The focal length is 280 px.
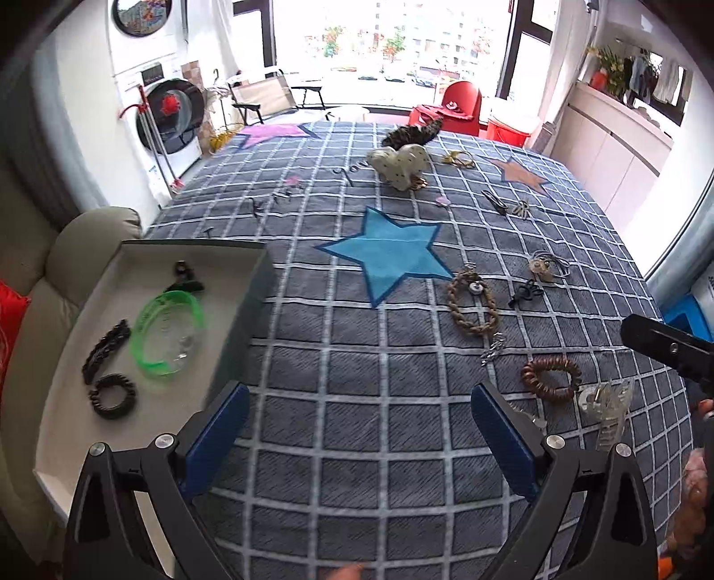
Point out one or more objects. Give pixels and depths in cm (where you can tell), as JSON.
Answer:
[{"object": "brown bead bracelet", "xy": [550, 376]}, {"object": "black bow clip", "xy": [527, 292], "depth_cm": 23.6}, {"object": "green bangle", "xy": [168, 333]}, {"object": "beige sofa", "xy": [84, 237]}, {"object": "white tray", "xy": [67, 415]}, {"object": "black coil tie", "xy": [112, 396]}]

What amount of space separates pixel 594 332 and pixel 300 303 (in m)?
0.30

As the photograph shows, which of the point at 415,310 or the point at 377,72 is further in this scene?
the point at 377,72

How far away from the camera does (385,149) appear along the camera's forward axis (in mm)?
307

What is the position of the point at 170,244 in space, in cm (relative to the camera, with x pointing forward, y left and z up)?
(22.4, 19.0, 6.1)

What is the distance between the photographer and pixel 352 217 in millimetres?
289

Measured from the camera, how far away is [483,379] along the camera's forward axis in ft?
0.62

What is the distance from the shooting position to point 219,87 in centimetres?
116.2

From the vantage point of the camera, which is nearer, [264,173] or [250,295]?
[250,295]

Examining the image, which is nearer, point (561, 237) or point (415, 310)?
point (415, 310)

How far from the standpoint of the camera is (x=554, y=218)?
320mm

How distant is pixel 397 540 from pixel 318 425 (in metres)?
0.10

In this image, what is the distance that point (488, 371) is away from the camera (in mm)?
192

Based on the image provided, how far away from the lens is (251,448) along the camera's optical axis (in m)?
0.16

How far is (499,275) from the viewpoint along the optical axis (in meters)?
0.25

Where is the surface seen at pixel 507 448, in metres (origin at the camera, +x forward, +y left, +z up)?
(0.074, -0.049, -0.048)

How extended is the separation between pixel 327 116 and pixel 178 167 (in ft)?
3.33

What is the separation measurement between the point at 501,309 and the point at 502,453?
0.574 ft
